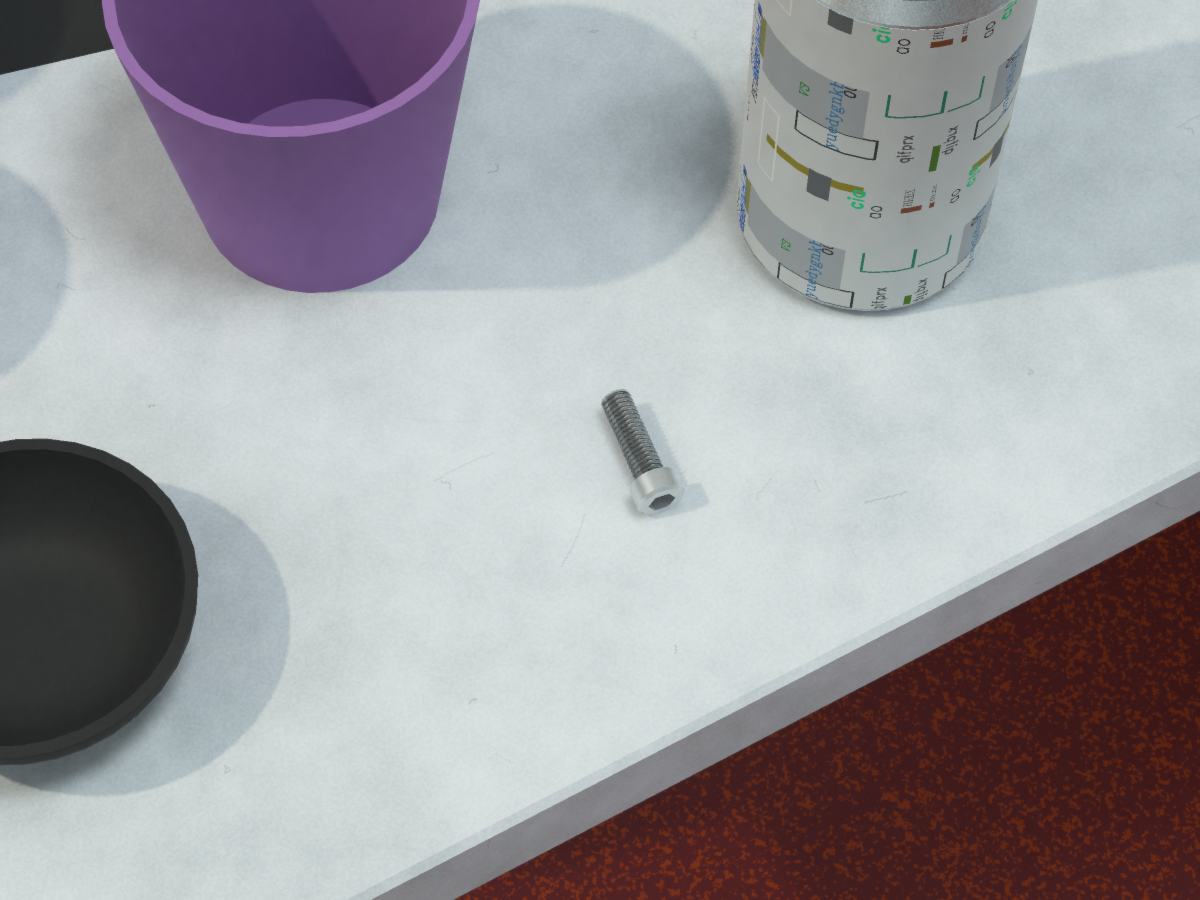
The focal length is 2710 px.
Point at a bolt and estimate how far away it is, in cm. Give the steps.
Position in the image: (641, 456)
Endpoints: (612, 392), (666, 510)
Size in pixels = √((666 − 612)² + (510 − 392)²) = 130 px
Physical size ≈ 3.3 cm
Depth = focal length × physical size ÷ size in pixels = 2710 × 3.3 ÷ 130 = 68.8 cm
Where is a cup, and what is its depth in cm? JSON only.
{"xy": [303, 73], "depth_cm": 72.5}
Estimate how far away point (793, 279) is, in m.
0.70
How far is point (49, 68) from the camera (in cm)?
74.2
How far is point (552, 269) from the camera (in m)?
0.71
